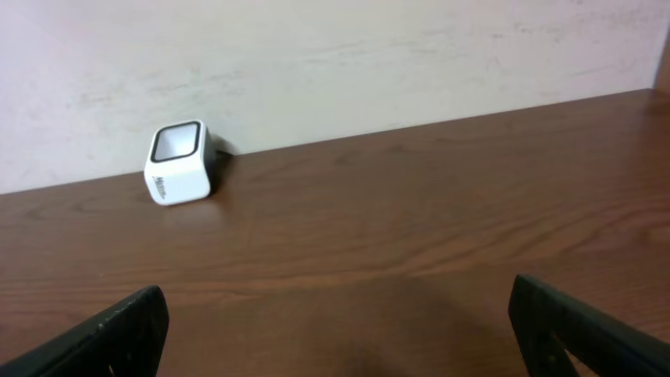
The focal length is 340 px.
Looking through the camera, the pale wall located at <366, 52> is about 53.4 cm away.
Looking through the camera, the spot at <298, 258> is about 35.8 cm away.
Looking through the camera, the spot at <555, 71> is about 55.1 cm away.
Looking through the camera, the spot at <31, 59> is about 53.2 cm away.
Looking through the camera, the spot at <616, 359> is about 6.1 cm away.
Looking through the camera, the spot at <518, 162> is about 43.9 cm away.
